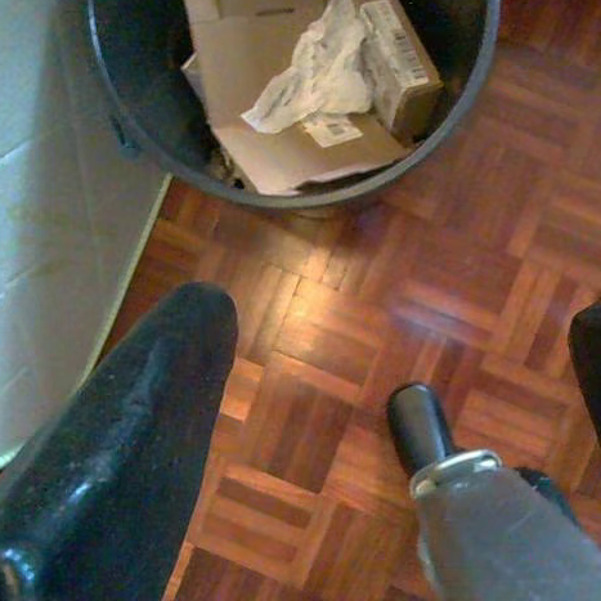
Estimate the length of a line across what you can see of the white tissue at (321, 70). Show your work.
Real size: about 9.4 cm
Edges: (294, 52), (371, 105)
Size in pixels = sqrt((371 - 294)^2 + (105 - 52)^2) = 93 px
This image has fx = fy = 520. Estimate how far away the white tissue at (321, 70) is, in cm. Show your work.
Depth = focal length * real size / size in pixels = 520 * 9.4 / 93 = 52.6 cm
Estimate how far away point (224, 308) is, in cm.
9.3
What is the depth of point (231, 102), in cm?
49.1
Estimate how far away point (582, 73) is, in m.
0.649
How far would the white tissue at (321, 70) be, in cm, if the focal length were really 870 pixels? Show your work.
Depth = focal length * real size / size in pixels = 870 * 9.4 / 93 = 87.9 cm
